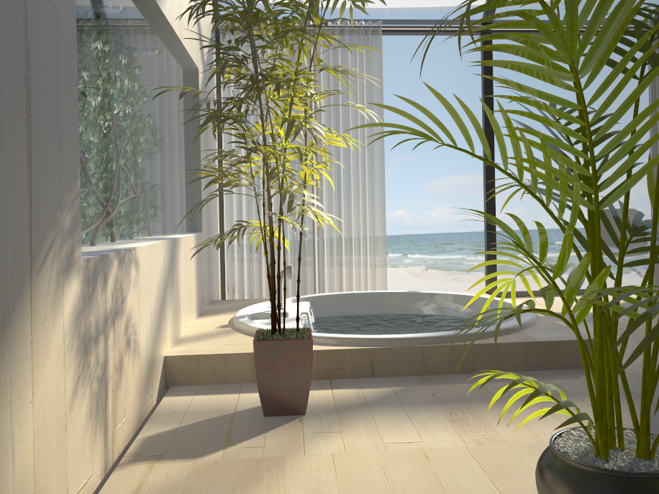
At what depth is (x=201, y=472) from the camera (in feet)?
5.74

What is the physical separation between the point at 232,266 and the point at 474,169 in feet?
37.3

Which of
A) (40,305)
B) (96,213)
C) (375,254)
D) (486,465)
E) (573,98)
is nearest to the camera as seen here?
(40,305)

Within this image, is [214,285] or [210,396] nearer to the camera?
[210,396]

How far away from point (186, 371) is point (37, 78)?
61.3 inches

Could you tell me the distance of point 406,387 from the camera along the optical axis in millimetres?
2522

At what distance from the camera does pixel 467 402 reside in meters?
2.31

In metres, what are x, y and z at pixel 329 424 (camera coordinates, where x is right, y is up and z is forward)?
(0.00, -0.58, 2.11)

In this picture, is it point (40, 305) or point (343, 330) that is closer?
point (40, 305)

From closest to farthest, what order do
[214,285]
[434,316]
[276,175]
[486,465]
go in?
[486,465]
[276,175]
[434,316]
[214,285]

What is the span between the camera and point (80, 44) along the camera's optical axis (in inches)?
68.9

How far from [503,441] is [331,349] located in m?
0.92

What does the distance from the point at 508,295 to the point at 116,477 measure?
3.74m

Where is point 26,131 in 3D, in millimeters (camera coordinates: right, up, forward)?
(-602, 230, 1270)

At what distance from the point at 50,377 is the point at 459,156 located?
47.1 feet

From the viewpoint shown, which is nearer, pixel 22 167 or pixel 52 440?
pixel 22 167

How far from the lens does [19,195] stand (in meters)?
1.23

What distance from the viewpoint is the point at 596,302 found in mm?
1049

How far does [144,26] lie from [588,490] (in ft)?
7.44

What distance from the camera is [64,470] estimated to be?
1.47m

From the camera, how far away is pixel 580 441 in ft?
4.14

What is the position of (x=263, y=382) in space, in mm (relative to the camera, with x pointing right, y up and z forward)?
(-222, -457, 2178)

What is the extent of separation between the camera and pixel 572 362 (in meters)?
2.73
